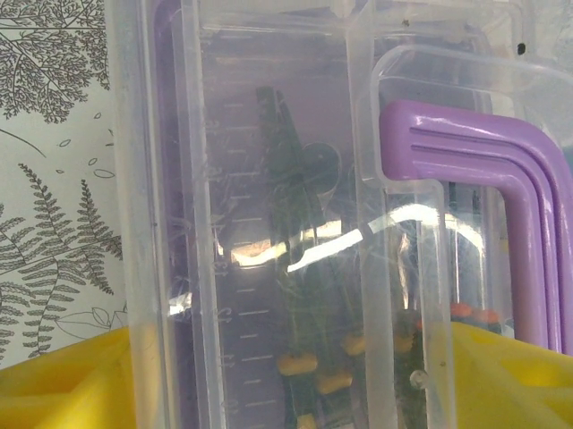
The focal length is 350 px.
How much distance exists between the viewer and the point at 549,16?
29.5 cm

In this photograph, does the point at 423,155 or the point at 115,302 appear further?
the point at 115,302

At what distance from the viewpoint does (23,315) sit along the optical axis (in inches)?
6.67

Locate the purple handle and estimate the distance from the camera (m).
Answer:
(488, 152), 0.114 m

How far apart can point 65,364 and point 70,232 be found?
125 millimetres

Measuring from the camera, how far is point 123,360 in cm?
7.6

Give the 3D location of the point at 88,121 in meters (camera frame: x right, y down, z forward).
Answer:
(-0.104, -0.048, 0.179)

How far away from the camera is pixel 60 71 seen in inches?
6.90

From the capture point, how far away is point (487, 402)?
0.222 feet

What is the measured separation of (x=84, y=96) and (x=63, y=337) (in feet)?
0.405

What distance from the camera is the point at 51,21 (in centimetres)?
17.4

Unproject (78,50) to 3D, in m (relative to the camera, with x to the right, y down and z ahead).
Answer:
(-0.109, -0.085, 0.178)

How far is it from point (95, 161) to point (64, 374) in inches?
5.34

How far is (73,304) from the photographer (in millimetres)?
176

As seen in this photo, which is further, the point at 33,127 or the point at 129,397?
the point at 33,127

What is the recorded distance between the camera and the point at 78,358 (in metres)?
0.073

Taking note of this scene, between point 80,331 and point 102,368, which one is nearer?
point 102,368
